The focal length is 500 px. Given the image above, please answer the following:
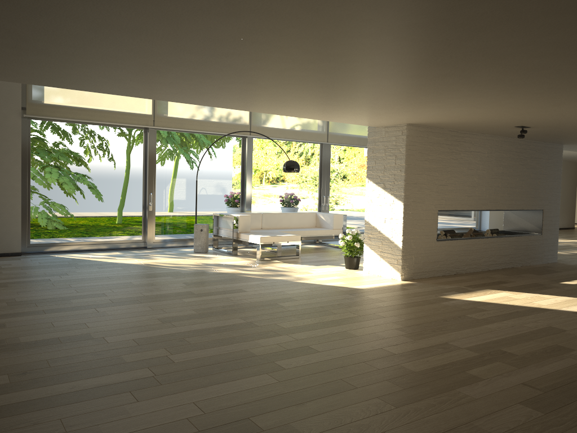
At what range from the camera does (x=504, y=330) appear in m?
4.11

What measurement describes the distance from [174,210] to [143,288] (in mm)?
3670

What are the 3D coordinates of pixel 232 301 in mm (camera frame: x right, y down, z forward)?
(-544, 895, 4901)

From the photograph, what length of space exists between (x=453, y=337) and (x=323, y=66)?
89.6 inches

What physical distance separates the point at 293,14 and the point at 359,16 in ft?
1.02

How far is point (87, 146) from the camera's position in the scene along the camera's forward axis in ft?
26.6

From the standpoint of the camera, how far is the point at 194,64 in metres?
3.42

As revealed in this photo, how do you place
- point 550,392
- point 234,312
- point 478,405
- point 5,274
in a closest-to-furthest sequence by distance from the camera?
1. point 478,405
2. point 550,392
3. point 234,312
4. point 5,274

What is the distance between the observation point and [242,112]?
9.39 meters

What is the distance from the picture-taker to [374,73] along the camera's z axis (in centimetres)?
355

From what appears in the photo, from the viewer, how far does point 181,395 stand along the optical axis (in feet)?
8.81

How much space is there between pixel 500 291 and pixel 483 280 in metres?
0.71

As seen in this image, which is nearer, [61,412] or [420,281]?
[61,412]

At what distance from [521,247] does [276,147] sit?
4793 mm

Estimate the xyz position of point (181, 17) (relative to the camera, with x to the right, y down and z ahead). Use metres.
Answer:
(-0.53, -0.95, 2.47)

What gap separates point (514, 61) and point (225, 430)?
8.90ft

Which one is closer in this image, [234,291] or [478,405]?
[478,405]

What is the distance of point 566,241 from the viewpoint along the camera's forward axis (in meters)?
12.1

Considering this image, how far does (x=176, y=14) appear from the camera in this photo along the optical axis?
7.94 ft

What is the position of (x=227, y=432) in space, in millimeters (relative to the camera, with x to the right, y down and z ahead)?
(-279, 1021, 2299)

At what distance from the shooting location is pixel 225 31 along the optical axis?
2.66 metres

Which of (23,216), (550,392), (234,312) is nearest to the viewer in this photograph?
(550,392)

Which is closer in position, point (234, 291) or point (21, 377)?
point (21, 377)
